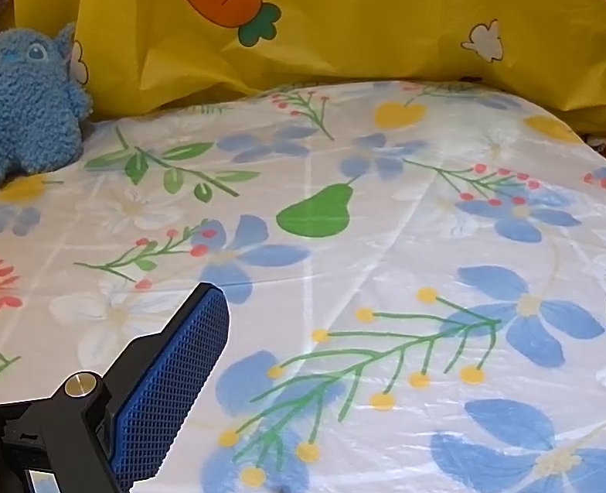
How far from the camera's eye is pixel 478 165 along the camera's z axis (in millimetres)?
424

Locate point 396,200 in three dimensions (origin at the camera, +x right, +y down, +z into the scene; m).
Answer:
(0.080, -0.040, 0.397)

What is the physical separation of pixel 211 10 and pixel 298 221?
350 millimetres

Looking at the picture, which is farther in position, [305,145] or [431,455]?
[305,145]

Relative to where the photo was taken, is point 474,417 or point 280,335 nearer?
point 474,417

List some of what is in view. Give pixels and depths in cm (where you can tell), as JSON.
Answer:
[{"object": "blue plush toy", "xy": [11, 112]}, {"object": "floral sheet", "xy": [345, 283], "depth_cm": 31.5}]

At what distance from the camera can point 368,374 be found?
0.250 metres

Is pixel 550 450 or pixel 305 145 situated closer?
pixel 550 450

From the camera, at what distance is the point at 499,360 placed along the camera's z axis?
24.7 cm

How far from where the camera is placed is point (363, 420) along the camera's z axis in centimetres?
22.6

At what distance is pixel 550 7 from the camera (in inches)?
20.92

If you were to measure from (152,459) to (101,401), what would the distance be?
0.015 meters

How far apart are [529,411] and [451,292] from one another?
102 mm

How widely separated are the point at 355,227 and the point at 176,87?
31.9 cm

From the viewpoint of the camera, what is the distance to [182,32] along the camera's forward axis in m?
0.549

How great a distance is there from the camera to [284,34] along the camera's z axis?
0.576 metres

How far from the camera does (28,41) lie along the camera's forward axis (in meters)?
0.470

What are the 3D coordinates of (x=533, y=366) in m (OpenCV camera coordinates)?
(0.125, 0.073, 0.238)
